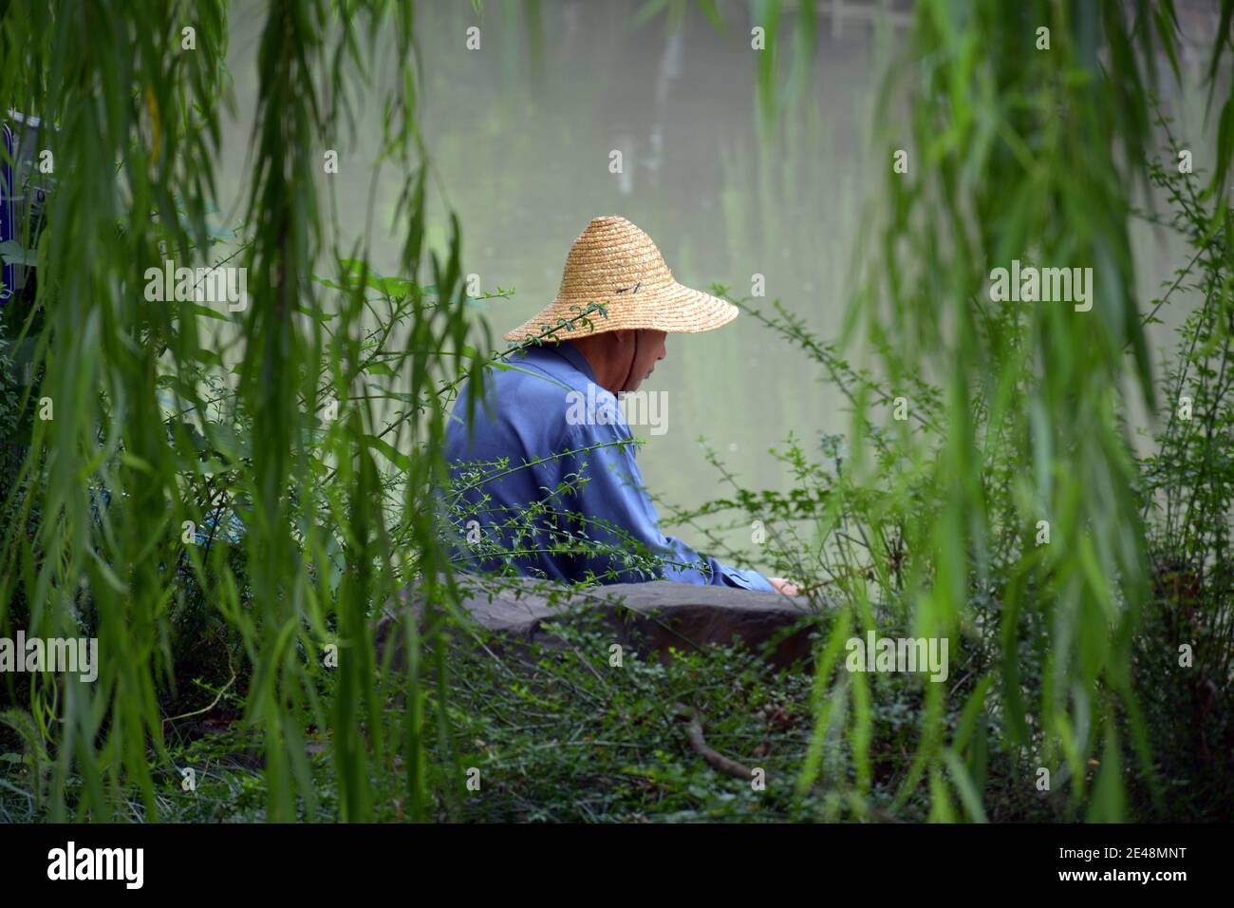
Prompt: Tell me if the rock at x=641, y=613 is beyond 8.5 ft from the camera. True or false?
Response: True

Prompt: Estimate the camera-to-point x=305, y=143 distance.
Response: Roughly 10.8 ft

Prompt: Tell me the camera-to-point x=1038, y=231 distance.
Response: Roughly 9.6 ft

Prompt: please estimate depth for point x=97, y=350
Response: Roughly 10.5 ft

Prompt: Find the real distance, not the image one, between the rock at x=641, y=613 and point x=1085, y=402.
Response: Roughly 5.2 ft

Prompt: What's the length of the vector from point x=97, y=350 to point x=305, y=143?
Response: Roughly 1.6 ft

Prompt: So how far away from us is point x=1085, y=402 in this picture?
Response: Roughly 9.5 ft

